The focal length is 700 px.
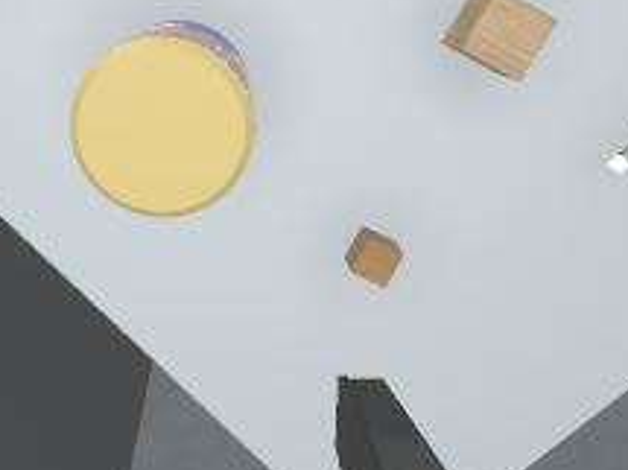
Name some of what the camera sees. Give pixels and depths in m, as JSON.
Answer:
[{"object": "block", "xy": [372, 258], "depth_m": 0.392}, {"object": "can", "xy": [165, 121], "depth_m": 0.264}]

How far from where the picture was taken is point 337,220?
1.329ft

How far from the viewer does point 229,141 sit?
27.0cm

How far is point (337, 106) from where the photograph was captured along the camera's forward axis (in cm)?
38.1

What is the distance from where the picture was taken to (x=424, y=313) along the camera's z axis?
1.416 feet
